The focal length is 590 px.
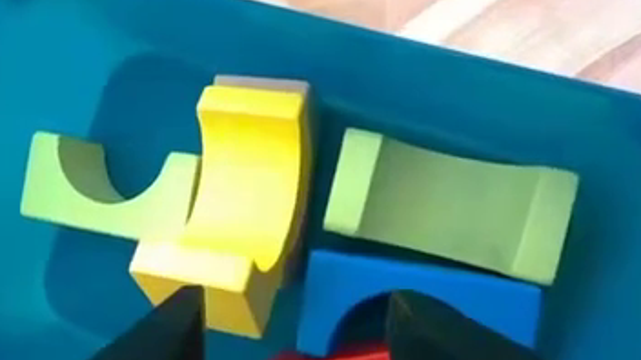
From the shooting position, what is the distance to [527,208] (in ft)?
0.528

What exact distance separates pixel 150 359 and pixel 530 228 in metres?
0.115

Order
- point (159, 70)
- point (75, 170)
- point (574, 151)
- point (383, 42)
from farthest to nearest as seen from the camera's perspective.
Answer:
point (159, 70), point (75, 170), point (574, 151), point (383, 42)

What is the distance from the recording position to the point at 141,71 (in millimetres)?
211

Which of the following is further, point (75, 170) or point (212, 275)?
point (75, 170)

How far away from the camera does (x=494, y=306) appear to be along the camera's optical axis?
15.5 cm

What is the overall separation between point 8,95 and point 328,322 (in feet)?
0.394

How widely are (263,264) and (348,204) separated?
3.0cm

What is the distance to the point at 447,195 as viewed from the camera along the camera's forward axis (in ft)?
0.548

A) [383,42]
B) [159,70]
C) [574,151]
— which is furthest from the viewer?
[159,70]

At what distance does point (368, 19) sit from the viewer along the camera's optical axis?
20.2cm

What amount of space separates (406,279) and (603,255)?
0.054m

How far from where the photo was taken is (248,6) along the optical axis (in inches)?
5.45

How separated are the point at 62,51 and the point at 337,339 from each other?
12.7 cm

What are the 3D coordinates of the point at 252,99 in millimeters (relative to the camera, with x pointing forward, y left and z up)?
(160, 19, 22)

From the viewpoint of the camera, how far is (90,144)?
0.201m

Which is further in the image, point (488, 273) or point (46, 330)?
point (46, 330)

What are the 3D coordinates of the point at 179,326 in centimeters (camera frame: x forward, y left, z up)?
(8.3, 2.1, -2.1)

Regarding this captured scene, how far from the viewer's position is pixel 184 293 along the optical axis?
9.8 centimetres

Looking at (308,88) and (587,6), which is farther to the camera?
(587,6)

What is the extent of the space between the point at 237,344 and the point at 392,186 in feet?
0.257

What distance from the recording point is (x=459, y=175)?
0.549ft

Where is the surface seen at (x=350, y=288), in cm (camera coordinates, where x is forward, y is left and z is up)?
(16.0, -0.7, -2.9)
